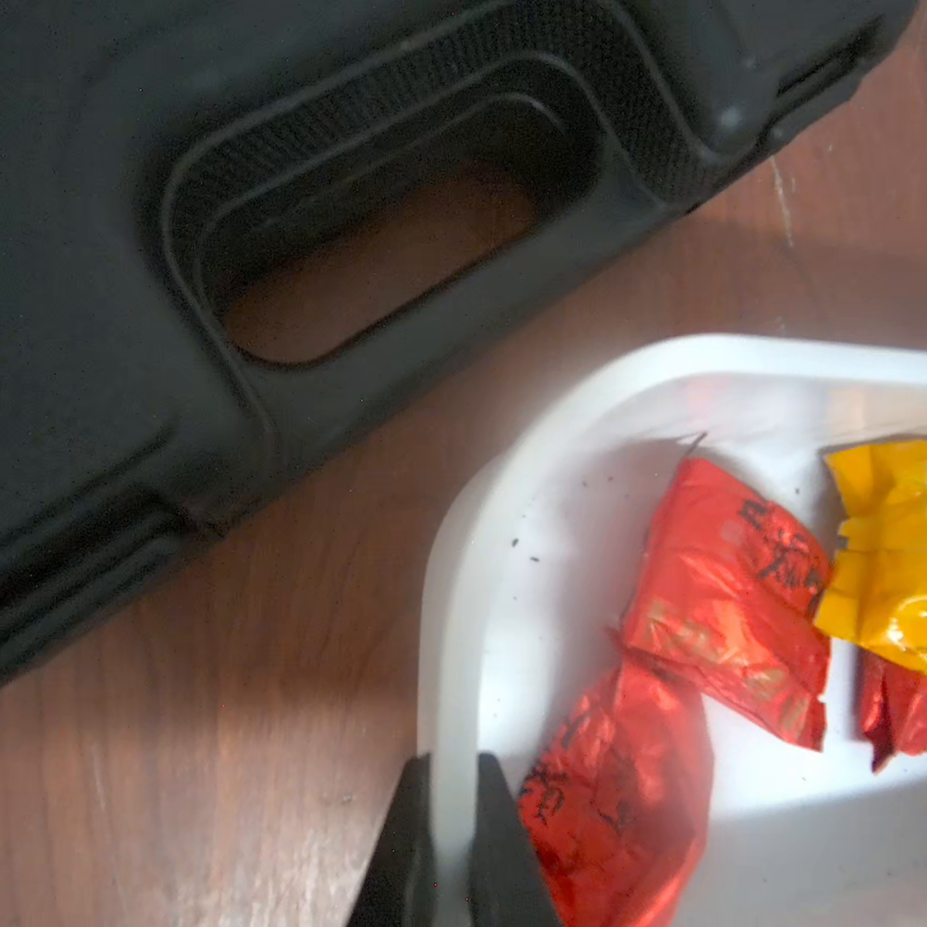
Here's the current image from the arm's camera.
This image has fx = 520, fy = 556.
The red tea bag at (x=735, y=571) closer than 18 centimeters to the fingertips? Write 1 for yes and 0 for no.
1
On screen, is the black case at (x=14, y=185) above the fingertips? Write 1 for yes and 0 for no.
1.
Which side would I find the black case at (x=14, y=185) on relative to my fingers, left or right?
My answer: left.
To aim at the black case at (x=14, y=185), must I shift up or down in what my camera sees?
That's a move up.
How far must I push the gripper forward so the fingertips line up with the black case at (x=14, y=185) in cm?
About 1.0 centimeters.
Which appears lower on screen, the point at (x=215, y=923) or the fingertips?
The point at (x=215, y=923) is lower in the picture.
